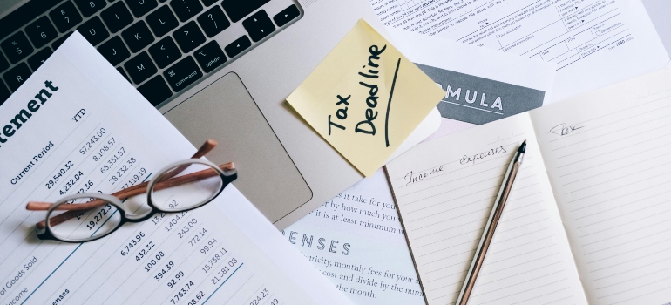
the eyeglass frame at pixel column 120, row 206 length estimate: 12.5 cm
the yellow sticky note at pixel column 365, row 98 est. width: 7.6 cm
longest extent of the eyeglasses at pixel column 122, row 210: 12.8 cm
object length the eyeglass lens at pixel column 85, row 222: 4.4 cm
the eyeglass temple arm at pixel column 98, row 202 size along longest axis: 13.2 cm
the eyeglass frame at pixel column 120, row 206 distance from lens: 41.6 cm
